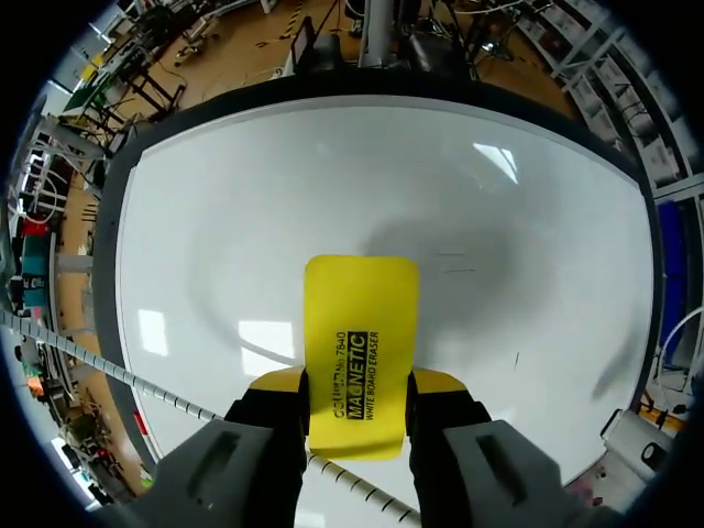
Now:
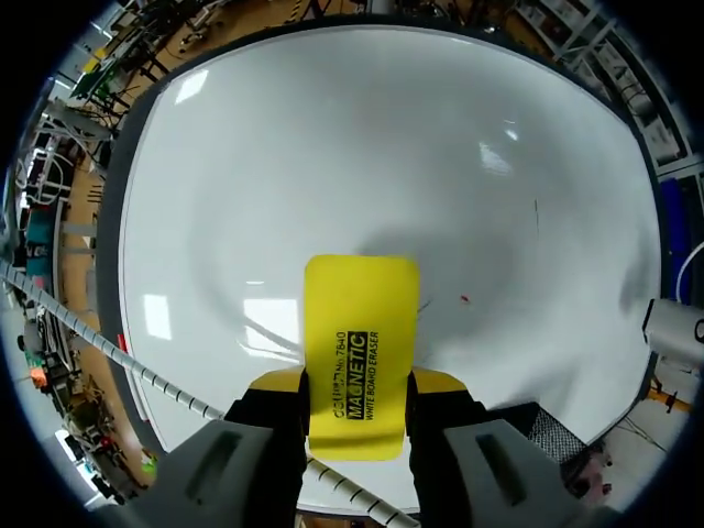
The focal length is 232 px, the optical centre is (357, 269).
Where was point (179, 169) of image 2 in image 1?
[165, 297]
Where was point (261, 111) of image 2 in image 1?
[235, 250]
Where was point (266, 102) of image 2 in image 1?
[240, 237]
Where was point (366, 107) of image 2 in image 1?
hidden
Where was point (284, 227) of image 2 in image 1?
hidden
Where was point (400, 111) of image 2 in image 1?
hidden
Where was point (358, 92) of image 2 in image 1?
[342, 236]
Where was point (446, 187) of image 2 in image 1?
[428, 358]
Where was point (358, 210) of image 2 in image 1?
hidden
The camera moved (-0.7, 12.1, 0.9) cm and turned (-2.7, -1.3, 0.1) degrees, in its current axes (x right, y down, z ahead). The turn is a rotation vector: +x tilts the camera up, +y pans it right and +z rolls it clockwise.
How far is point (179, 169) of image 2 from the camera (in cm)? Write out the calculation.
In image 1: (165, 297)
Lens distortion: too large to triangulate
Depth ≈ 16.7 cm
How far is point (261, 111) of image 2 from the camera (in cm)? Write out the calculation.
In image 1: (235, 250)
Lens distortion: too large to triangulate
Depth ≈ 16.2 cm
